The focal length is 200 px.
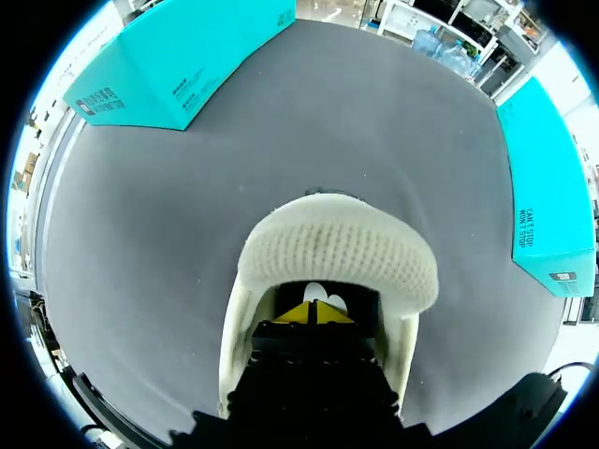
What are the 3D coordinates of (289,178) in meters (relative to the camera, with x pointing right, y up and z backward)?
(-0.019, 0.041, -0.151)

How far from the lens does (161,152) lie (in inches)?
5.89

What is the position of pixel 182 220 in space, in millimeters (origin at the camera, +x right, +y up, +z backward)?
(-113, 8, -141)

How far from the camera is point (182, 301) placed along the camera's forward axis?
0.433ft

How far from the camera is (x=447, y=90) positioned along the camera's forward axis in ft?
0.62

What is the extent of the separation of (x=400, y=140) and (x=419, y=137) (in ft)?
0.09

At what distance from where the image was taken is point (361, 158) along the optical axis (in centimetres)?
15.7

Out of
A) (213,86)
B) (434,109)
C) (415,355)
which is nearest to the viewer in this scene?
(415,355)

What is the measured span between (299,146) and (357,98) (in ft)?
0.29

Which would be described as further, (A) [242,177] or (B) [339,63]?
(B) [339,63]

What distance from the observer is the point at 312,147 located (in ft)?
0.51

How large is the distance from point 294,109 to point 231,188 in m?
0.10

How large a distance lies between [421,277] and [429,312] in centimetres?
12.1

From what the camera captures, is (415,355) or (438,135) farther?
(438,135)

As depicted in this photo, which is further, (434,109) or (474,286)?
(434,109)

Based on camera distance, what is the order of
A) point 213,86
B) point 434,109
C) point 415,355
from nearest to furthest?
point 415,355, point 213,86, point 434,109

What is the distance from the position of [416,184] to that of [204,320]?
0.22 m

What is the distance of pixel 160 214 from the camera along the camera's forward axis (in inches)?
5.54

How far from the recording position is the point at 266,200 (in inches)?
5.80

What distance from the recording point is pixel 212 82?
5.92 inches

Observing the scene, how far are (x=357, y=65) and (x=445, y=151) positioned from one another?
0.494ft

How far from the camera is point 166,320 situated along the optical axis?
128 mm

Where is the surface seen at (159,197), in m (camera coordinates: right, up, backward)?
(-0.147, 0.031, -0.143)
